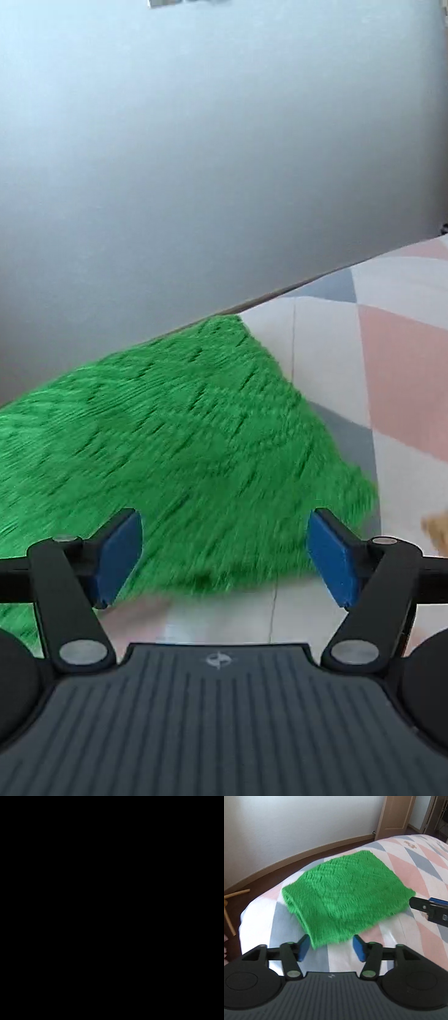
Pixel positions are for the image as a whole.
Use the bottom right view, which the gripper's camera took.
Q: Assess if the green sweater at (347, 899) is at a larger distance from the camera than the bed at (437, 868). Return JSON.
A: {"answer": false}
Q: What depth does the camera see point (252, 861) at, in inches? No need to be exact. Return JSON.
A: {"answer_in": 36}
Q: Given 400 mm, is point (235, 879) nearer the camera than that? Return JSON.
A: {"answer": false}
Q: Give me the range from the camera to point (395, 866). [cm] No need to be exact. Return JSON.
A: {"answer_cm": 40}
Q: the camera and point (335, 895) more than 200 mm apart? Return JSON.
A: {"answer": true}
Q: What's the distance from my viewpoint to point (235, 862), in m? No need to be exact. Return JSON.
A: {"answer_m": 0.80}
